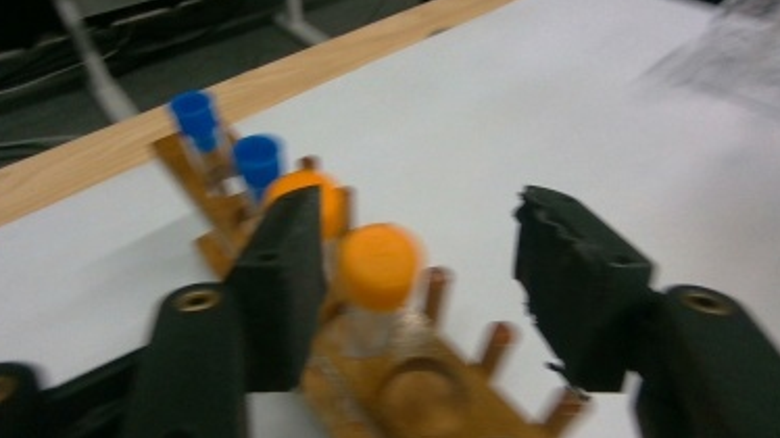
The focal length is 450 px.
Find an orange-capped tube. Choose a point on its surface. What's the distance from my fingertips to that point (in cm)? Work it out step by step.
Where the fingertips would meet: pixel (418, 237), depth ≈ 11.4 cm
Orange-capped tube: pixel (376, 274), depth ≈ 11.1 cm
Forward = object depth - fingertip depth = 11.1 - 11.4 = -0.3 cm
Right of the fingertips ≈ -1.0 cm
Down from the fingertips ≈ 0.9 cm
Distance = √(forward² + right² + down²) = √((-0.3)² + (-1.0)² + 0.9²) = 1.4 cm
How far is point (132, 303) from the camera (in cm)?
24.8
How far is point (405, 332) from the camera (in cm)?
14.2
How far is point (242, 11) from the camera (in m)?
1.974
